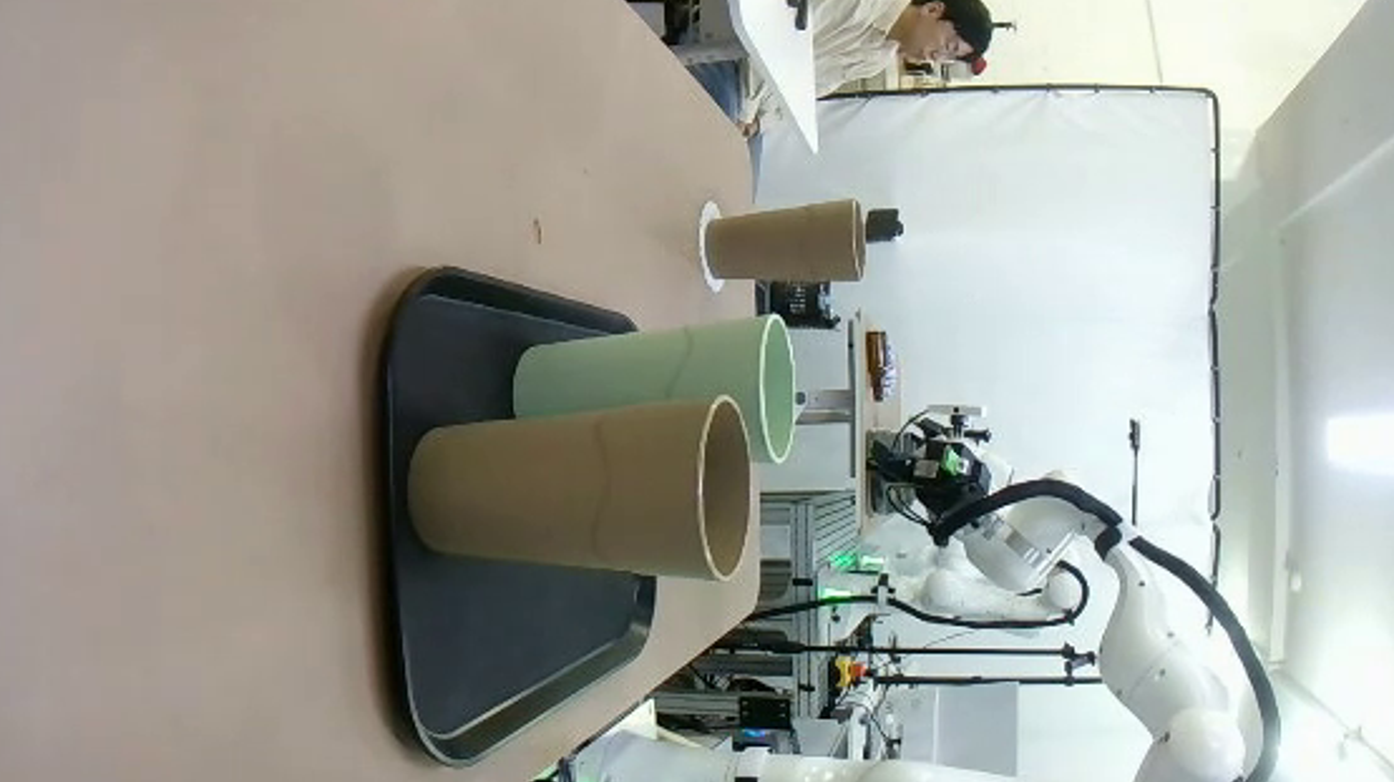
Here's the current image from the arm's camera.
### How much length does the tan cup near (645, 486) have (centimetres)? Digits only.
16.8

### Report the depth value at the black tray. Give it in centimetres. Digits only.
51.1

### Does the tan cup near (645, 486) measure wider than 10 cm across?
No.

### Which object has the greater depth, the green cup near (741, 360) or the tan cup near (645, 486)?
green cup

